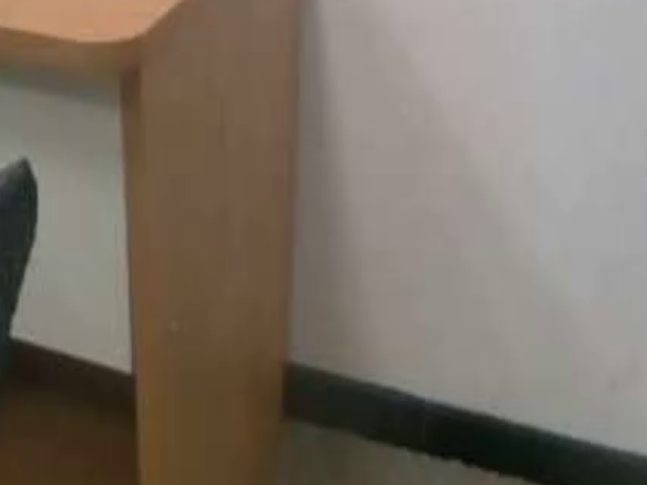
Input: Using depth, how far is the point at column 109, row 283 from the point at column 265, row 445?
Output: Roughly 374 millimetres.
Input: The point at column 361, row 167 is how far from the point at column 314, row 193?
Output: That's roughly 55 millimetres.
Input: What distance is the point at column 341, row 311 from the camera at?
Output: Maybe 798 millimetres.
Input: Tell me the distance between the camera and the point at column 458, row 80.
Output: 675 millimetres.
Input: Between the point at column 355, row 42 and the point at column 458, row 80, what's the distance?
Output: 97 millimetres
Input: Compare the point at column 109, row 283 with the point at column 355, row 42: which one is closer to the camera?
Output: Pretty sure it's the point at column 109, row 283.
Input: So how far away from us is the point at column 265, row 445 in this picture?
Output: Somewhere near 767 millimetres.
